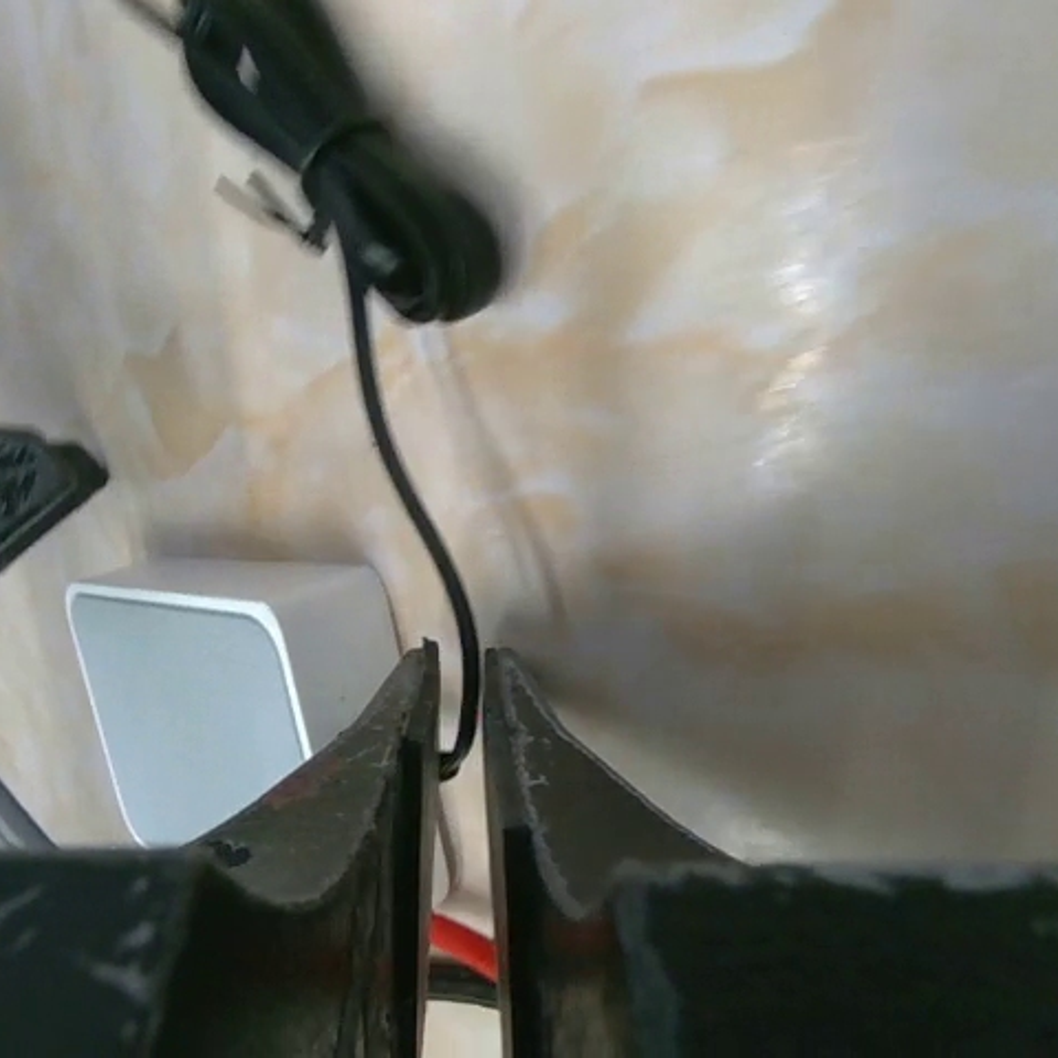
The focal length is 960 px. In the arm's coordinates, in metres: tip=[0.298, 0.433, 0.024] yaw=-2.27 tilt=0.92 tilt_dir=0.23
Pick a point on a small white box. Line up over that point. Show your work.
Small white box: at (236, 651)
Going straight down, the gripper lands at: (480, 658)
Offset right in the picture ≈ -0.045 m
Offset up in the picture ≈ -0.010 m
Picture right, in the arm's axes = (cos(yaw), sin(yaw)) = (cos(-2.27), sin(-2.27)) = (-0.644, -0.765)
Picture up, in the arm's axes = (-sin(yaw), cos(yaw)) = (0.765, -0.644)
Move = offset right × picture right + offset up × picture up = -0.045 × (-0.644, -0.765) + (-0.010) × (0.765, -0.644) = (0.021, 0.041) m
Target = tip + move = (0.298, 0.433) + (0.021, 0.041) = (0.319, 0.474) m
Length of the move = √(0.021² + 0.041²) = 0.046 m
Lined up already (within 0.02 m)? 0.046 ≥ 0.02, so no
